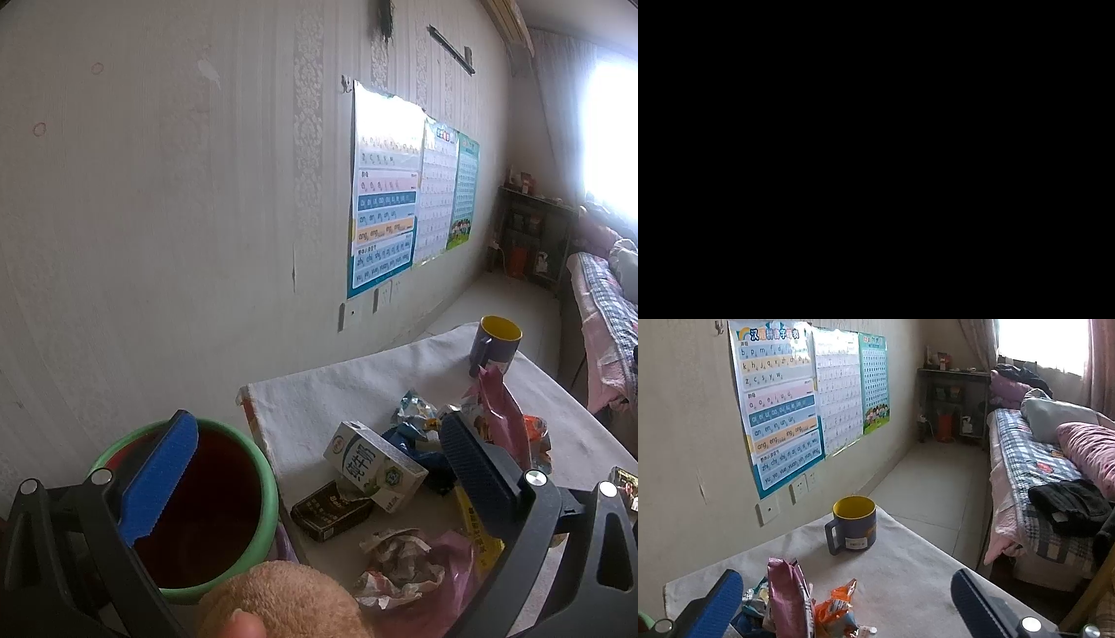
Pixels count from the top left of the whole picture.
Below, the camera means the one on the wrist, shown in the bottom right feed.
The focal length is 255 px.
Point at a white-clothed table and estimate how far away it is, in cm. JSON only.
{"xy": [915, 571], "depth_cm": 44.3}
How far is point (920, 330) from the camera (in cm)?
196.8
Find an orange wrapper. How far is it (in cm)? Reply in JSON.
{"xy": [835, 614], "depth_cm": 26.9}
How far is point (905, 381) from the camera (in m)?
1.81
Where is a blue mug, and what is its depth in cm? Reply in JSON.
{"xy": [853, 525], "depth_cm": 46.8}
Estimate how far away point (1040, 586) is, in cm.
47.4
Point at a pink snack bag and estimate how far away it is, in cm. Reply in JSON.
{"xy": [791, 616], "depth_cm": 25.8}
